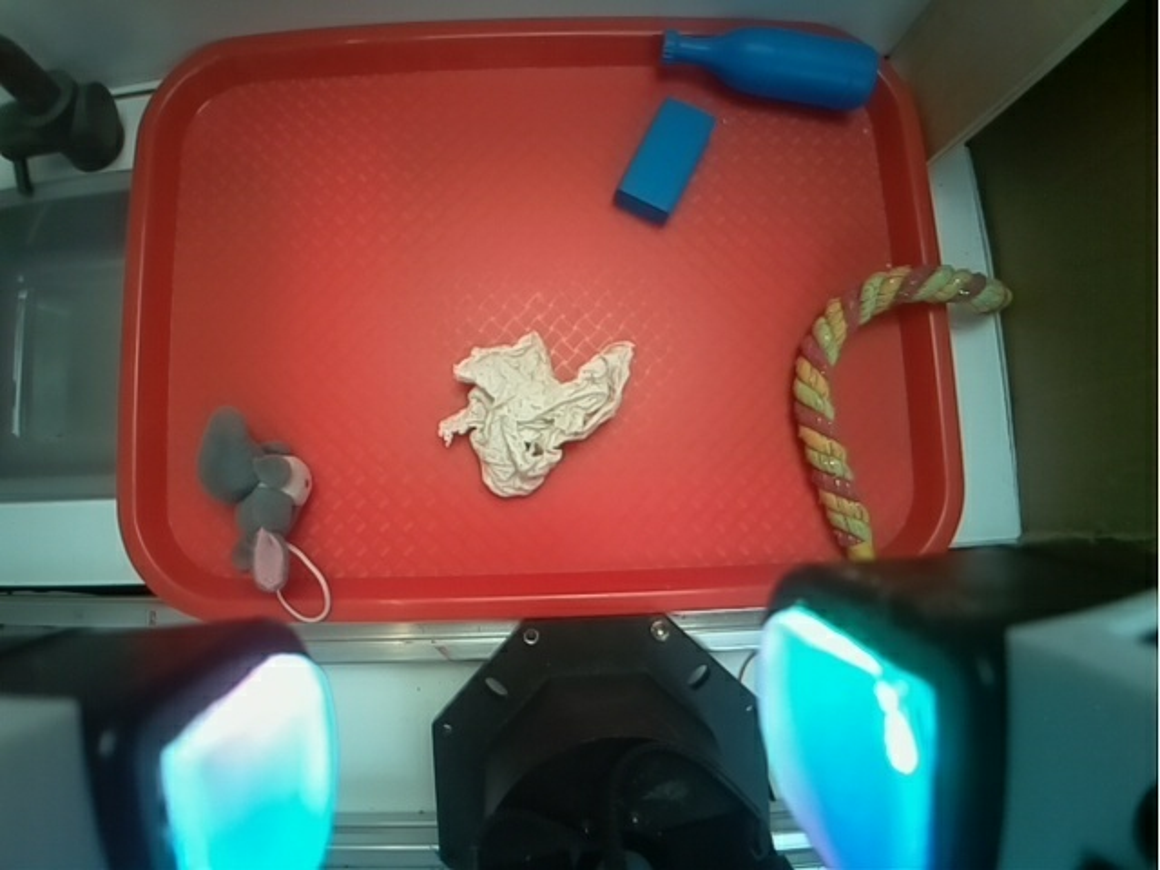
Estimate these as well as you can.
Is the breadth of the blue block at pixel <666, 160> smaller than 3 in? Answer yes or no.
Yes.
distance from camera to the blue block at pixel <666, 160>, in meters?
0.300 m.
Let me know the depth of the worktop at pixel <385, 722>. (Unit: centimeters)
28.5 cm.
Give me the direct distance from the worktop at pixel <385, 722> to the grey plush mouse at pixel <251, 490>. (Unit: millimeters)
129 mm.
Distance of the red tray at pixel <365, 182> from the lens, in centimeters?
30.6 cm.
